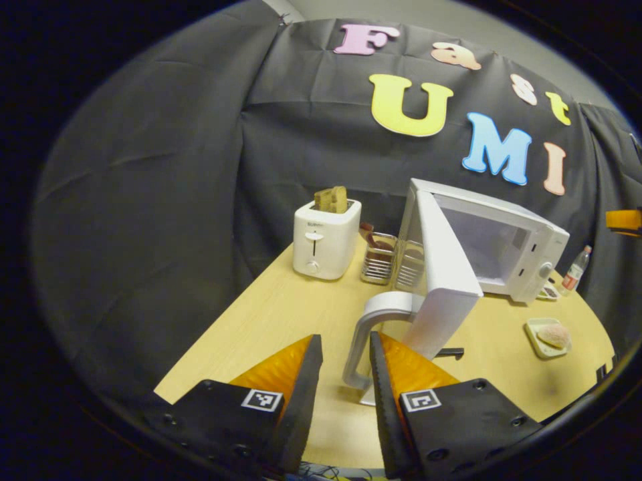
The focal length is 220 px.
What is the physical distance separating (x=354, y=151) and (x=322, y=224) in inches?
17.70

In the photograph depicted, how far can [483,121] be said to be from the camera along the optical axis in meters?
0.57

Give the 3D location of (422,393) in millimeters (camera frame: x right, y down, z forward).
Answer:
(39, 71, 58)

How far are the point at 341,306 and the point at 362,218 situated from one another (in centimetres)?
48.0

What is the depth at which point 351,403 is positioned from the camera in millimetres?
213

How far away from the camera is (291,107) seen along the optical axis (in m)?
0.67

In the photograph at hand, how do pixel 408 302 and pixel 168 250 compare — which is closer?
pixel 408 302

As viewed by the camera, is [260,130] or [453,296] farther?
[260,130]

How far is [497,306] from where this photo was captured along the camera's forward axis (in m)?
0.41

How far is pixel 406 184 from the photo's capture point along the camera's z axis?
749mm

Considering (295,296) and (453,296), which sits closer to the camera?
(453,296)

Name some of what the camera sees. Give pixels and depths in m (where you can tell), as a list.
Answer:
- wire holder [378, 260]
- toaster [324, 247]: 0.471 m
- white microwave [511, 244]: 0.438 m

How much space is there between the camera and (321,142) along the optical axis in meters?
0.72

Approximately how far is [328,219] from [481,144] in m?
0.78

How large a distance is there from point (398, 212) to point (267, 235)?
54.3 cm

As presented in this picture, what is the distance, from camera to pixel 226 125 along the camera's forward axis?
0.62 metres

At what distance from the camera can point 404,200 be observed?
2.531 ft

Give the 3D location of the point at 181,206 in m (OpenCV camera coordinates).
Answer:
(-0.452, -0.126, 0.574)
